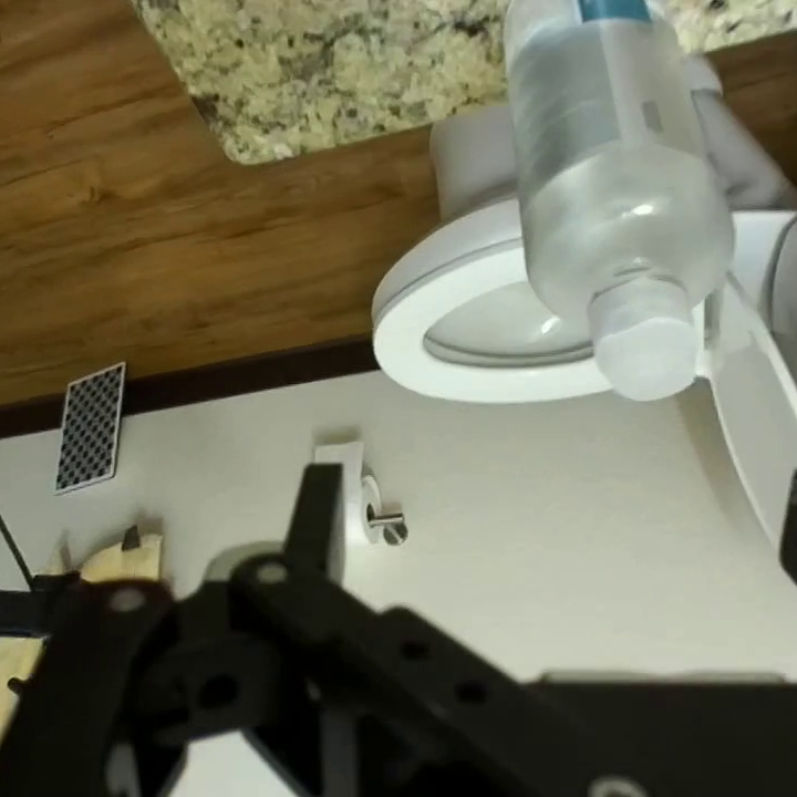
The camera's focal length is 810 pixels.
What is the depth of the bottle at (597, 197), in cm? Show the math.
Physical size ≈ 5.6 cm
Edges: (520, 206), (720, 185)
Size in the image = √((720 - 520)² + (206 - 185)²) = 201 px
Depth = focal length · physical size / size in the image = 810 · 5.6 / 201 = 22.6 cm
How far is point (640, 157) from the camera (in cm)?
22.2
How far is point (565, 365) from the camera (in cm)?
124.7
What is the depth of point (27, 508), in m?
1.809
